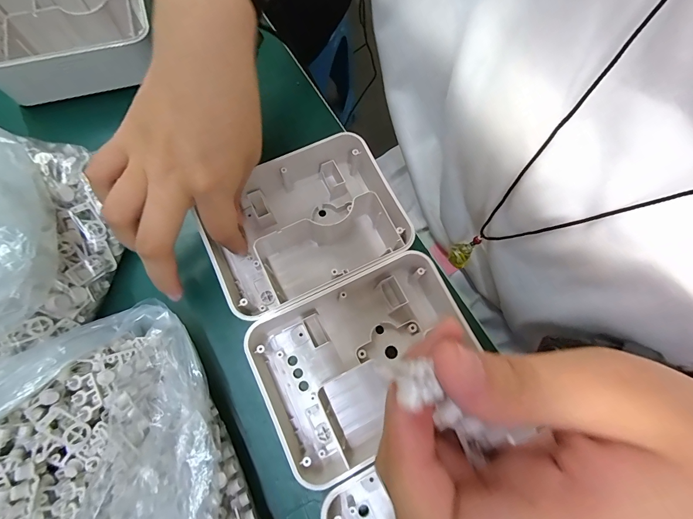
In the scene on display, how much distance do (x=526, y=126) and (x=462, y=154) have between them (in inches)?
1.83

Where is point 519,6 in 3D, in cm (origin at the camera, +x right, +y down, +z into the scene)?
(8.1, -11.9, 16.2)

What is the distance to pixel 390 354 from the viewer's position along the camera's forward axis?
24.0 cm

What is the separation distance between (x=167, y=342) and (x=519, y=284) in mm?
224

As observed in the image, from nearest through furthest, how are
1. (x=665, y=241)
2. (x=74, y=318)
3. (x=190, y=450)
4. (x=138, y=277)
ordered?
1. (x=665, y=241)
2. (x=190, y=450)
3. (x=74, y=318)
4. (x=138, y=277)

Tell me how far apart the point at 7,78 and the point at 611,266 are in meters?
0.415

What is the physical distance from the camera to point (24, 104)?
27.9cm

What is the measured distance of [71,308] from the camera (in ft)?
0.714

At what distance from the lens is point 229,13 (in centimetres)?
17.6

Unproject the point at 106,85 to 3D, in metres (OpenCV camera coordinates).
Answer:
(-0.198, -0.144, 0.284)

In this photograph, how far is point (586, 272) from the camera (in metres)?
0.183

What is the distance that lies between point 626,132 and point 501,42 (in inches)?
2.88

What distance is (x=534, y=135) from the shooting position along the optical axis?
17.6cm

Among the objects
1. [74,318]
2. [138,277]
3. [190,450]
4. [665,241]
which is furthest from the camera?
[138,277]

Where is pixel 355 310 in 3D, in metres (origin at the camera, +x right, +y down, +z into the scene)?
(0.006, 0.036, 0.245)

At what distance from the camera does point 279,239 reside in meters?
0.259

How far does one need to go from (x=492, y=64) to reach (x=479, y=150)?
4.5cm

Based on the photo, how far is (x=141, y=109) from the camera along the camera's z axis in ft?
0.594

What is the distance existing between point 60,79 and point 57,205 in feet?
0.389

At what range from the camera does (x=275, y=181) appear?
270 mm

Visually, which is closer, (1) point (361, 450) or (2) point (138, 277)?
(1) point (361, 450)

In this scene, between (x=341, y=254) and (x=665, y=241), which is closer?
(x=665, y=241)
